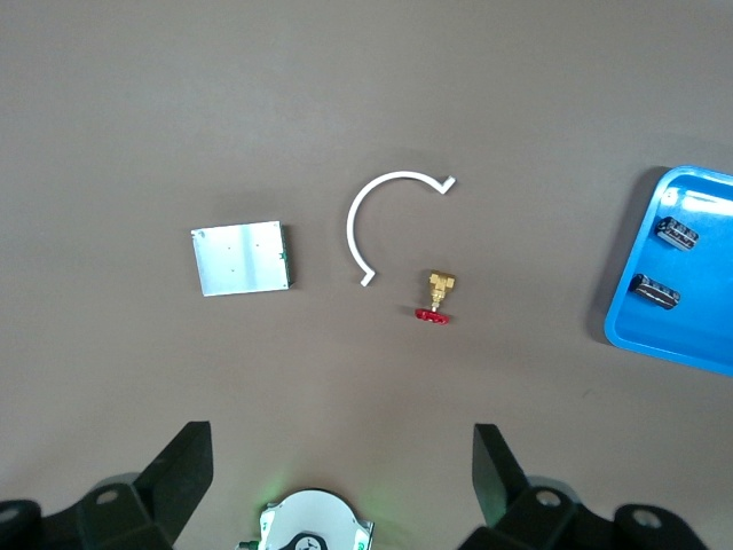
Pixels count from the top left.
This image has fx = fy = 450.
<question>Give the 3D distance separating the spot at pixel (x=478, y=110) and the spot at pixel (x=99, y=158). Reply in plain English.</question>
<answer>Around 0.555 m.</answer>
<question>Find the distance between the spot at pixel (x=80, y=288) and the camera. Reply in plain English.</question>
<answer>0.697 m.</answer>
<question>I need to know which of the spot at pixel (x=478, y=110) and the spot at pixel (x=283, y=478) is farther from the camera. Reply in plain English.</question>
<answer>The farther one is the spot at pixel (x=283, y=478).</answer>
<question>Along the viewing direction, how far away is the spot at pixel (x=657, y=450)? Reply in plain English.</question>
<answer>It's roughly 0.699 m from the lens.</answer>
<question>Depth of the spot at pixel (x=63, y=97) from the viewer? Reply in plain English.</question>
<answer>The spot at pixel (x=63, y=97) sits about 0.637 m away.</answer>
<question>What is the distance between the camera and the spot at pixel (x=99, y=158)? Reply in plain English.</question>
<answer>I'd say 0.653 m.</answer>
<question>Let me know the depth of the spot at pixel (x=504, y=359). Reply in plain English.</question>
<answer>Somewhere near 0.682 m.</answer>
